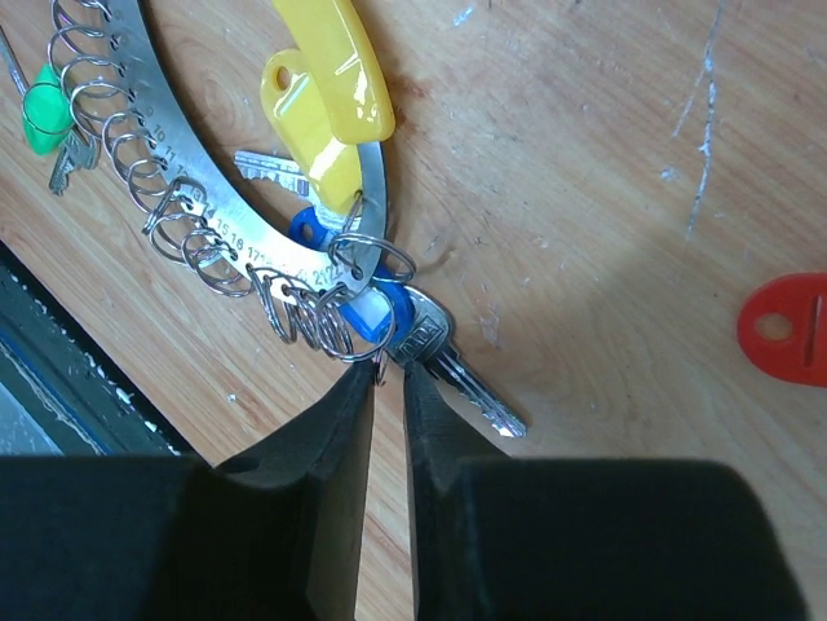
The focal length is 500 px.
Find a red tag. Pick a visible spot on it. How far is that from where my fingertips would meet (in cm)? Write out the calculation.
Where the fingertips would meet: at (387, 373), depth ≈ 14.9 cm
Red tag: at (782, 322), depth ≈ 9.7 cm
Ahead = object depth - fingertip depth = 9.7 - 14.9 = -5.2 cm
Right of the fingertips ≈ 7.9 cm
Down from the fingertips ≈ -1.7 cm
Distance = √(ahead² + right² + down²) = √((-5.2)² + 7.9² + (-1.7)²) = 9.6 cm
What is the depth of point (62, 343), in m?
0.28
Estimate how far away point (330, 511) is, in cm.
6.8
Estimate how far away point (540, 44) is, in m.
0.10
